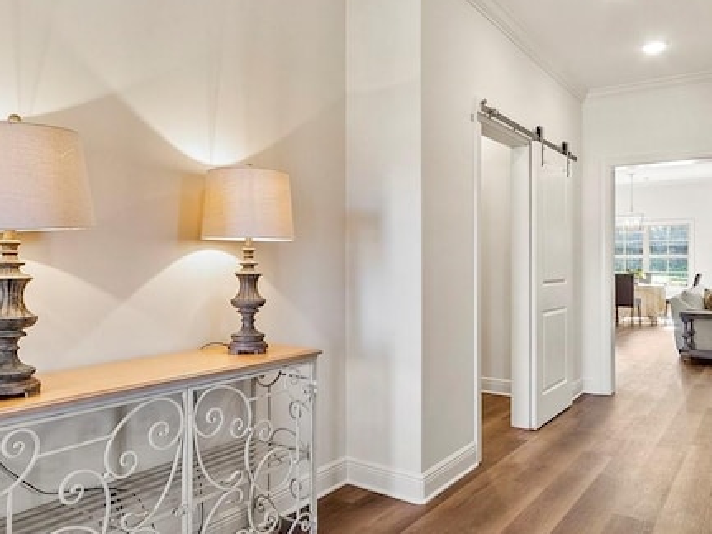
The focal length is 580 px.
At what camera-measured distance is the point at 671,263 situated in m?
11.2

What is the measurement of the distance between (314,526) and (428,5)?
2.38 meters

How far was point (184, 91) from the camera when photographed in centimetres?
220

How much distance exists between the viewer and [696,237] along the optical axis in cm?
1078

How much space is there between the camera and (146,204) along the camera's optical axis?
2062 millimetres

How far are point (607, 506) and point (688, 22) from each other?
9.73ft

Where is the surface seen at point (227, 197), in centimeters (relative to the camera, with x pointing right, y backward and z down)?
(-46, -207, -25)

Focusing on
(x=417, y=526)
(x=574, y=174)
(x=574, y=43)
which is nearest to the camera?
(x=417, y=526)

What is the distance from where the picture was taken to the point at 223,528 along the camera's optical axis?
90.8 inches

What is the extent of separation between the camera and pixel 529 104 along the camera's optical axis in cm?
398

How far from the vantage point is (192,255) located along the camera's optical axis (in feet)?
7.31

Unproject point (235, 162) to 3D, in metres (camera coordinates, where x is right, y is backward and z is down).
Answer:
(-0.50, -2.41, -0.44)

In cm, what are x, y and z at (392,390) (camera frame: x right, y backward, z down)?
(18, -283, 60)

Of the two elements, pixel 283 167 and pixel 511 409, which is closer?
pixel 283 167

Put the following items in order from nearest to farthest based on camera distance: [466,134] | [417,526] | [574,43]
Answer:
1. [417,526]
2. [466,134]
3. [574,43]

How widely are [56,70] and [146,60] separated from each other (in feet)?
1.12

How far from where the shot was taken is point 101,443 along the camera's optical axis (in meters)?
1.90

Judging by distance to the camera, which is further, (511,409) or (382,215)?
(511,409)

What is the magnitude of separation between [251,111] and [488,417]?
9.41 feet

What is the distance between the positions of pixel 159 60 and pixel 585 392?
14.4 feet

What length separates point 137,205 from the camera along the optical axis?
2036 millimetres

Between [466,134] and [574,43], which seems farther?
[574,43]

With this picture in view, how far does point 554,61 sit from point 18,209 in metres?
3.92
